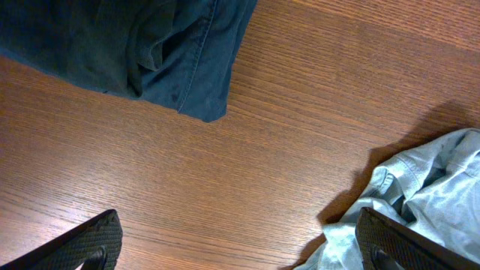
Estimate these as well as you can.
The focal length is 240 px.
Please state the horizontal and vertical adjustment that aligns the gripper's axis with the dark blue cloth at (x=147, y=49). A rough figure will do. Answer in a sentence.
Answer: I'd say 6 centimeters to the left and 5 centimeters up.
Is the light garment at (x=422, y=190) left or right of the gripper, and by how much? A rough figure will do. Answer in a sentence.
Answer: It comes to 18 centimeters to the right.
Estimate how much forward motion is left before the fingertips draw level with the dark blue cloth. A rough figure will do. Tell me briefly.
Answer: 9 centimeters in the pointing direction.
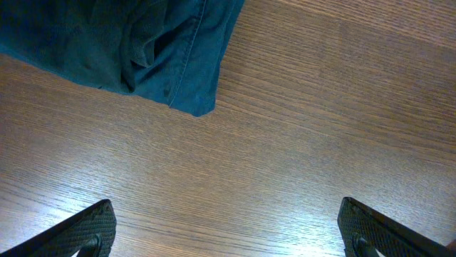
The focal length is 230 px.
Please state the horizontal and vertical adjustment that aligns the gripper's axis with the dark blue cloth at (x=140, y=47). A rough figure will do. Answer in a sentence.
Answer: I'd say 6 centimeters to the left and 5 centimeters up.
Estimate how much forward motion is left before the fingertips draw level with the dark blue cloth. A rough figure will do. Tell me briefly.
Answer: 9 centimeters in the pointing direction.
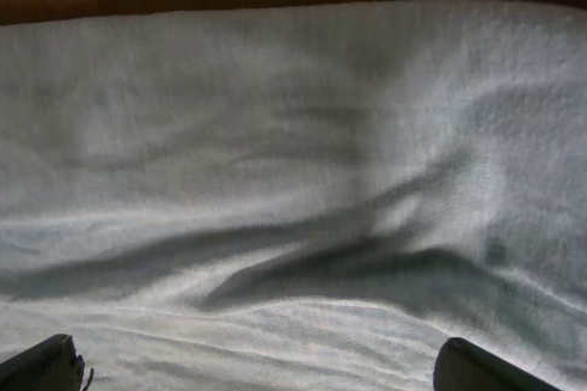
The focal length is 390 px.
Please state the horizontal and vertical adjustment that aligns the gripper's axis with the fabric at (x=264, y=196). A rough figure will do. Answer in a sentence.
Answer: I'd say 0 centimeters to the right and 2 centimeters up.
Estimate how much forward motion is left before the fingertips draw level with the fabric. A rough figure will do. Tell me briefly.
Answer: 6 centimeters in the pointing direction.
